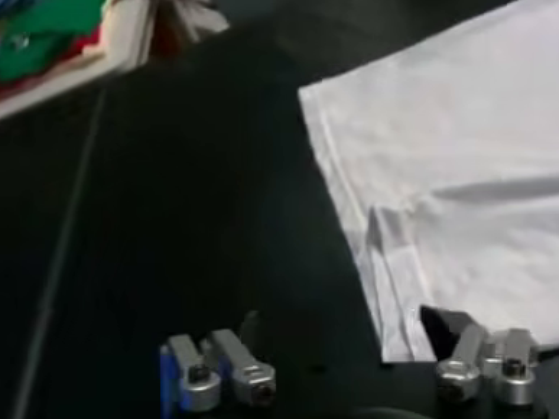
Not the pixel distance, the real one: how far is pixel (87, 351) from pixel (25, 135)? 34.1 centimetres
What's the camera depth reading for pixel (146, 314)? 36.6 centimetres
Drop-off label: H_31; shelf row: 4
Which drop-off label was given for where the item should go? H_31
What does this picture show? It shows a white piece of fabric on a dark surface, with metal gripper parts along the bottom and part of a white container of colourful items in a top corner.
which is deeper pixel (311, 226) or pixel (25, 135) pixel (25, 135)
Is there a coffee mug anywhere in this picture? No, there is no coffee mug in view.
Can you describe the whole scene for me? A white cloth with a folded, wrinkled area lies on the right side of a black surface. Metal gripper parts poke in along the bottom edge, some with blue on them. At the top left, a white-rimmed container holds green, red and other coloured items that look like fabric.
